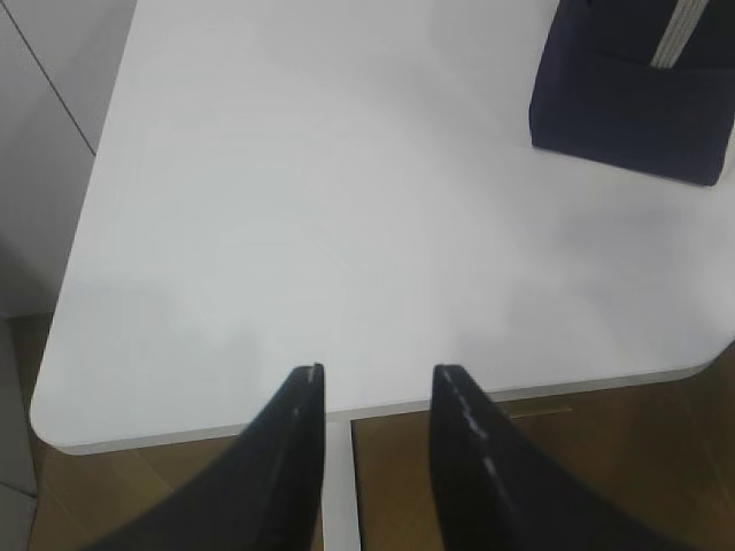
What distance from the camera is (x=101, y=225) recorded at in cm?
44.1

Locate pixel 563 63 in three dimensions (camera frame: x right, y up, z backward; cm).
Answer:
(12.5, 12.4, -36.5)

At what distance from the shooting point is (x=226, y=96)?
524 mm

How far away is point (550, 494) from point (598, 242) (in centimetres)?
36.4

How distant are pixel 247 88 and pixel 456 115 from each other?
0.196 m

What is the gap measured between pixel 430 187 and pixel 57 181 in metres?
0.773

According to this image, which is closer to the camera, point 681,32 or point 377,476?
point 681,32

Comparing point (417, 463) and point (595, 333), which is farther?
point (417, 463)

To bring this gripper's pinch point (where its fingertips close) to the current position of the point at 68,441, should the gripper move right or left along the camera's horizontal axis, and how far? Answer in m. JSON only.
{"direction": "left", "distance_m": 0.185}

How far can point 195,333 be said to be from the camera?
0.383 meters

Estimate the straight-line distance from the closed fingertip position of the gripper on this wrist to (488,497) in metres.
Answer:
0.049

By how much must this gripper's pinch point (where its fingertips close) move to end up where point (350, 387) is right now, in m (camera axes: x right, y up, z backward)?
(-0.013, -0.051, -0.235)

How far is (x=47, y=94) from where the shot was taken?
826 mm

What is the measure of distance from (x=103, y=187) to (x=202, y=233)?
0.339 feet

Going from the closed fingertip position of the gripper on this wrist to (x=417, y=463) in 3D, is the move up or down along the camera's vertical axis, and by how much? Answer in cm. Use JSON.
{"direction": "down", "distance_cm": 33.5}

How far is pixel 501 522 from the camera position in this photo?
67 mm

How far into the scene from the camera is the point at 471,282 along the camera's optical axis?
39.2cm

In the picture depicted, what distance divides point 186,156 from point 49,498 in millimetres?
804

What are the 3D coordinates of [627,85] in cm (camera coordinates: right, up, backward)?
(17.1, 11.3, -37.5)

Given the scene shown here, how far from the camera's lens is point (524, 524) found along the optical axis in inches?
2.57

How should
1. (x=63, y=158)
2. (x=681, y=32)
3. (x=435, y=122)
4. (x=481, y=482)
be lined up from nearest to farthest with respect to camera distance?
(x=481, y=482) → (x=681, y=32) → (x=435, y=122) → (x=63, y=158)

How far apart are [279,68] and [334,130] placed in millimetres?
106

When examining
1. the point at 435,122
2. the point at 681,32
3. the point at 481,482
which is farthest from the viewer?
the point at 435,122

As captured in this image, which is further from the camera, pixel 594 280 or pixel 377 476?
pixel 377 476

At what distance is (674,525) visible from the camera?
0.920 m

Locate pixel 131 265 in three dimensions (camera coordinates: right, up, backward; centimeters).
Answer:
(-17.4, -0.7, -41.8)

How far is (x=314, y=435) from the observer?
0.101m
